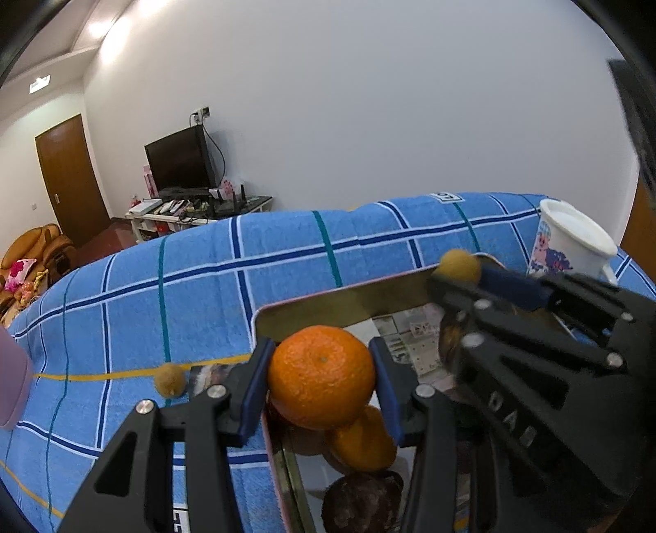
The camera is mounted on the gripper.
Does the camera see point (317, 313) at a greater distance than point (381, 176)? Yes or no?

No.

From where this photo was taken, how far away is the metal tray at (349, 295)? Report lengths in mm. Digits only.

172

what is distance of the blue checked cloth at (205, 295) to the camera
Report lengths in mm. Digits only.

197

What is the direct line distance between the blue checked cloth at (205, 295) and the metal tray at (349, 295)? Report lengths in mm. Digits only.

120

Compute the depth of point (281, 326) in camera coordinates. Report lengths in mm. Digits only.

171

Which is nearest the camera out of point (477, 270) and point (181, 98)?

point (477, 270)

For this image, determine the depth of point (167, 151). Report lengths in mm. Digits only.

1381

